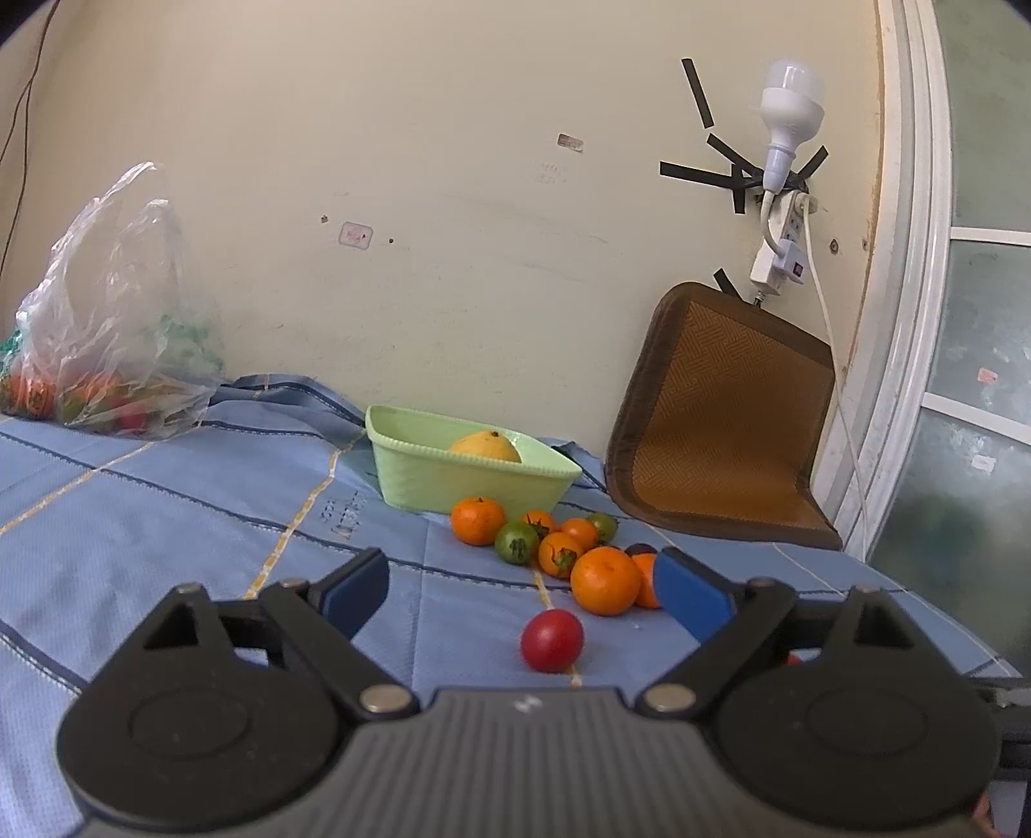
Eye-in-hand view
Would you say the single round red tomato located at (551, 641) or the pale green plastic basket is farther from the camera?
The pale green plastic basket
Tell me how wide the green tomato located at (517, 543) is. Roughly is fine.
27 mm
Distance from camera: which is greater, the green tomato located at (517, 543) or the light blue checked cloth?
The green tomato
